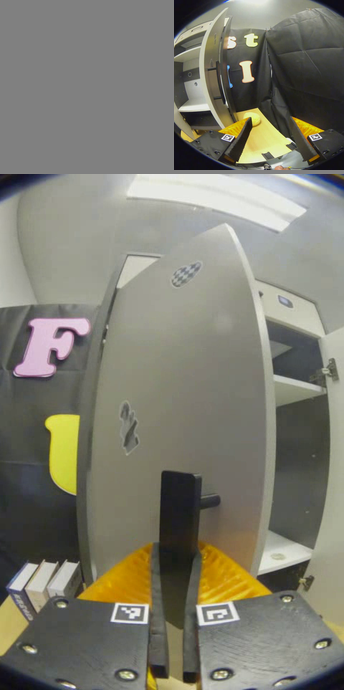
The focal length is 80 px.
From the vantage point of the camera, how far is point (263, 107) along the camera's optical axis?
1125 millimetres

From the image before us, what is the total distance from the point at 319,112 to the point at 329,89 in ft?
0.807

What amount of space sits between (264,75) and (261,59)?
275mm

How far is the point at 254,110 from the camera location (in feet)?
3.147

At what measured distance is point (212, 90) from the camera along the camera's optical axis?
204mm

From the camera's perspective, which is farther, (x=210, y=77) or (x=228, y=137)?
(x=210, y=77)

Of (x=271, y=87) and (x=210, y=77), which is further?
(x=271, y=87)

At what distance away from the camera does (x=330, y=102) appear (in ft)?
1.104

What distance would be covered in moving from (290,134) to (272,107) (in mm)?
681

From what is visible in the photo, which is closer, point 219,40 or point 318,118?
point 219,40

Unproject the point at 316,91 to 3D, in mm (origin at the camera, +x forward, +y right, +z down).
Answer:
(441, 426, 52)

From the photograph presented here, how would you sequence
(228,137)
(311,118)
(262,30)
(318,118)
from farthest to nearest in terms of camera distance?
(262,30)
(311,118)
(318,118)
(228,137)

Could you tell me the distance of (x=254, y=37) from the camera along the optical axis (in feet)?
3.104

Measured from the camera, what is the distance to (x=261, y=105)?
3.714 feet

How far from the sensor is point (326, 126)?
1.125ft

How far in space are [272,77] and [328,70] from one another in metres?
0.781

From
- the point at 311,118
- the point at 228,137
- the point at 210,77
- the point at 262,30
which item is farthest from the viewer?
the point at 262,30

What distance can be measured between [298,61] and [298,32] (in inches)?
13.21

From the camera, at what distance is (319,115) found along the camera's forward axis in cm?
42.4

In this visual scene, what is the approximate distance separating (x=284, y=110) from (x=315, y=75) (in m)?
0.719

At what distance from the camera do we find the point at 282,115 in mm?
956

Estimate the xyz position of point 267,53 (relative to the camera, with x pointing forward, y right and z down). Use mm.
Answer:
(1014, 109, -536)

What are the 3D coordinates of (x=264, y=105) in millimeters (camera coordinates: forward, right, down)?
(1122, 80, 354)
